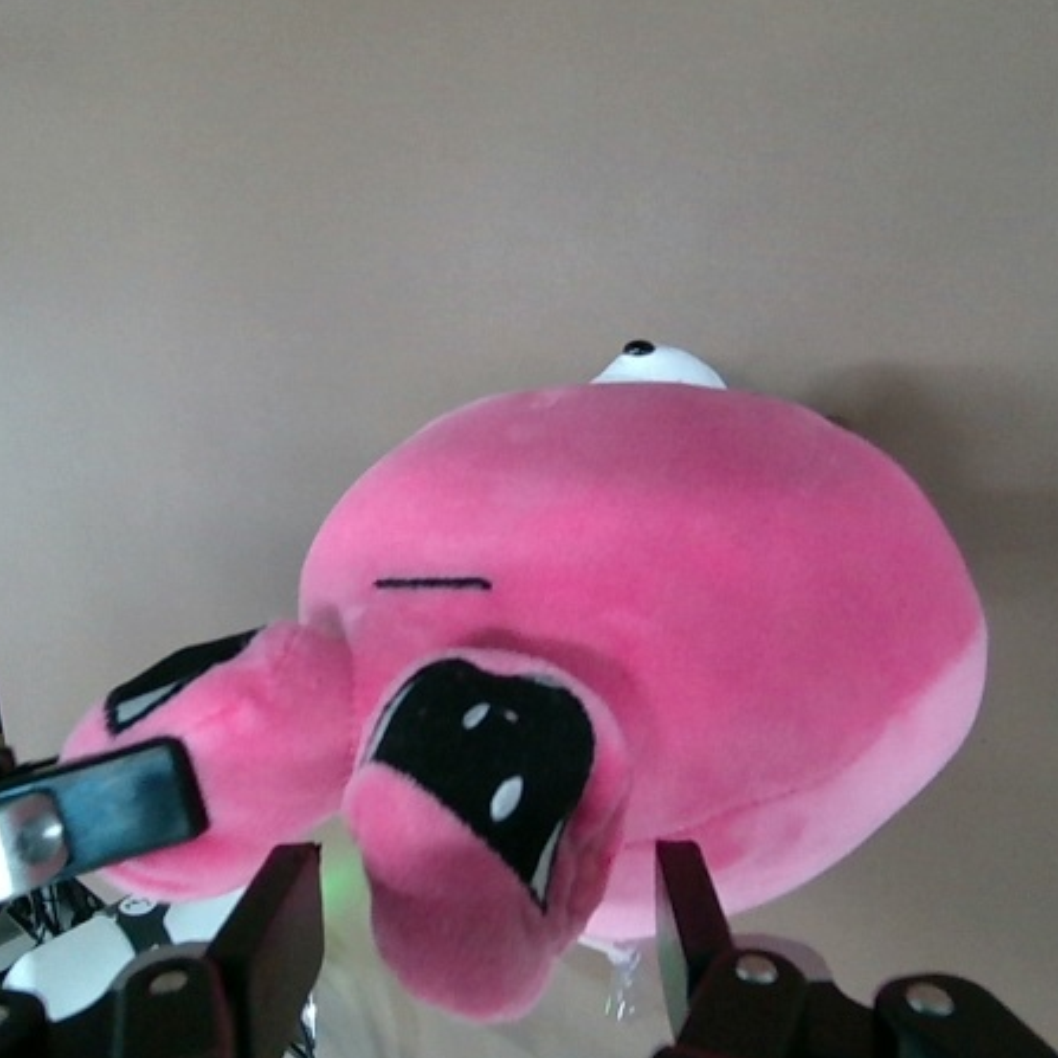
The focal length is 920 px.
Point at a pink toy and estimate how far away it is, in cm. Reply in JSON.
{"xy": [611, 616], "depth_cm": 18.9}
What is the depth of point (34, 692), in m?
1.312
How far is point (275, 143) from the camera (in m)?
0.729
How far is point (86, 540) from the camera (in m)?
1.095
